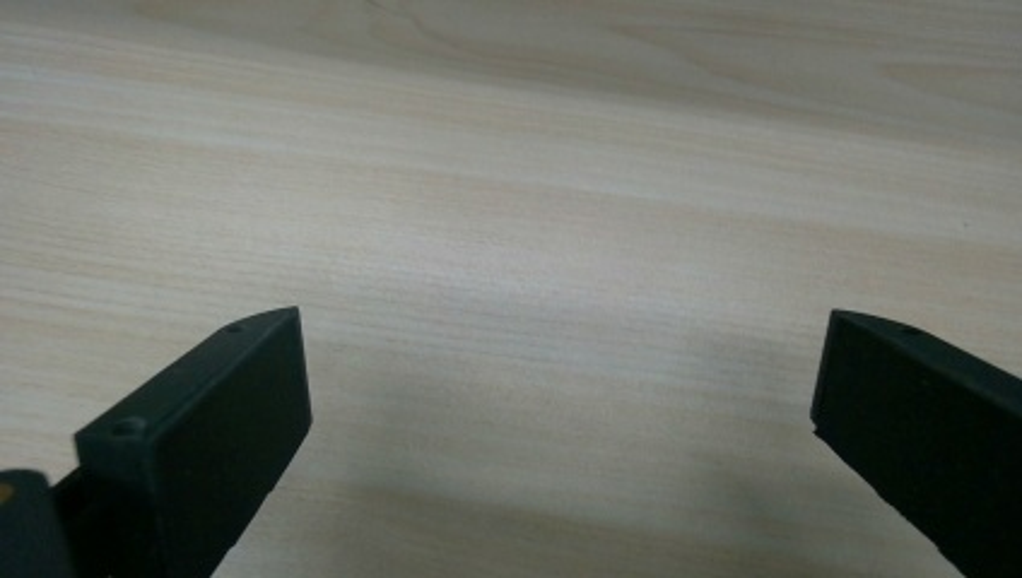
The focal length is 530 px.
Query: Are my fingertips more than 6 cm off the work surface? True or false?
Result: false
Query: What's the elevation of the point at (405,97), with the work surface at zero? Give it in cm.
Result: Its height is 0.0 cm.
